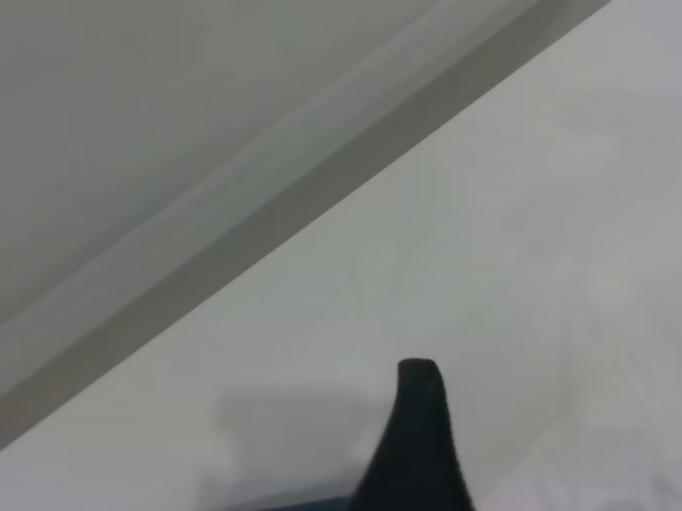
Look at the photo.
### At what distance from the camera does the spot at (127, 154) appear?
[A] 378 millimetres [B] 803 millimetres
A

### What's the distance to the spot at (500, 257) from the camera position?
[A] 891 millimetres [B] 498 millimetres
B

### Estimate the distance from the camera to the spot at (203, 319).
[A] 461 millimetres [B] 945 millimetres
A

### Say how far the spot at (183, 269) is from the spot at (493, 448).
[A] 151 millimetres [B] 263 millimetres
B

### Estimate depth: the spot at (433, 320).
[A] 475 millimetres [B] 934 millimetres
A

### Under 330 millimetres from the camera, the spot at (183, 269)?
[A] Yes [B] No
B

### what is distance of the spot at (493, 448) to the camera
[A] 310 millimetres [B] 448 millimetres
B

